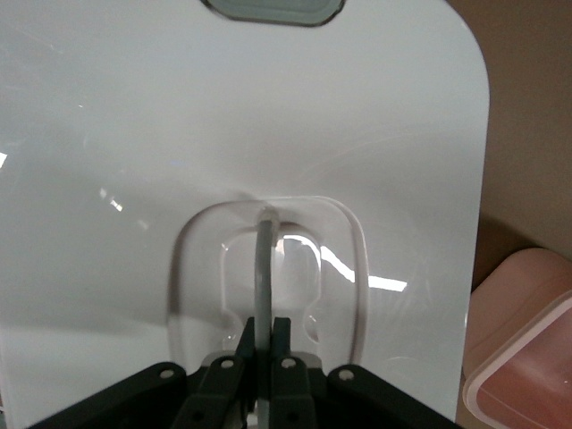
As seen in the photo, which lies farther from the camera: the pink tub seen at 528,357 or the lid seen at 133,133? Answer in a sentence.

Ranking the pink tub seen at 528,357 and the lid seen at 133,133 by depth, the farther comes out as the pink tub.

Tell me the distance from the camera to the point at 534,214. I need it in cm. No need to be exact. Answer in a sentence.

From the lens, the point at 534,214 is about 48 cm away.

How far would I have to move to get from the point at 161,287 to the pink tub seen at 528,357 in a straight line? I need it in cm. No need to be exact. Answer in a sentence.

The segment joining the point at 161,287 and the pink tub seen at 528,357 has a length of 61 cm.

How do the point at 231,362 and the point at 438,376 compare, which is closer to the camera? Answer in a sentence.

Of the point at 231,362 and the point at 438,376, the lower depth value goes to the point at 231,362.

